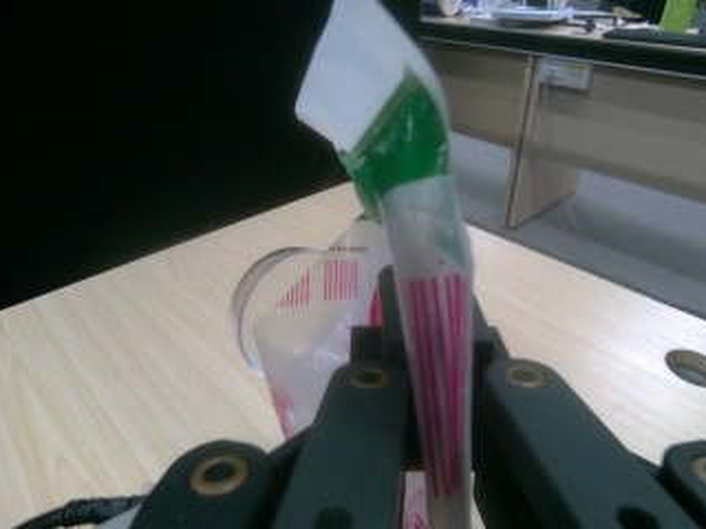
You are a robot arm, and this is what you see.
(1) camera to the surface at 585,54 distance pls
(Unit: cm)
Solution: I'd say 133.1 cm.
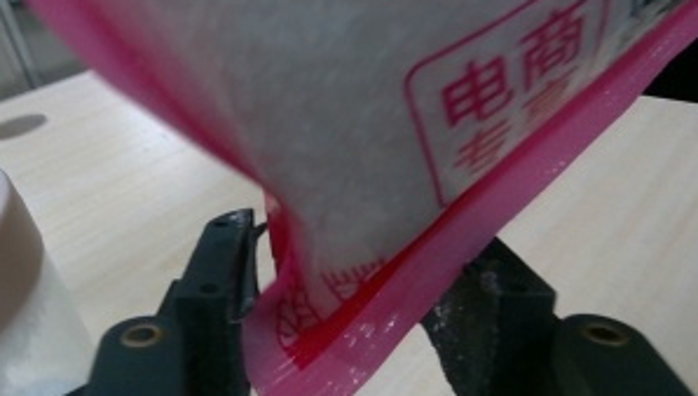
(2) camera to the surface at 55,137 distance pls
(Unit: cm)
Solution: I'd say 34.9 cm.
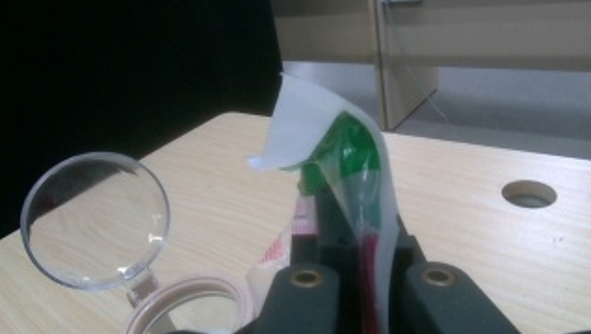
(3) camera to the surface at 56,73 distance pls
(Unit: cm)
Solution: I'd say 80.3 cm.
